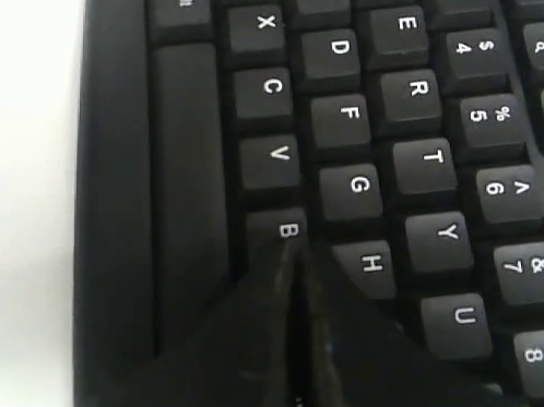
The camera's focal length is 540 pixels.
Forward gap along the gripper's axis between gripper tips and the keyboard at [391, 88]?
36 mm
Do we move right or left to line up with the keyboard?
right
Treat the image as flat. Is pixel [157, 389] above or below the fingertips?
below
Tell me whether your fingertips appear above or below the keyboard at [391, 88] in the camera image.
below
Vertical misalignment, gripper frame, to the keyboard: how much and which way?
up by 41 mm
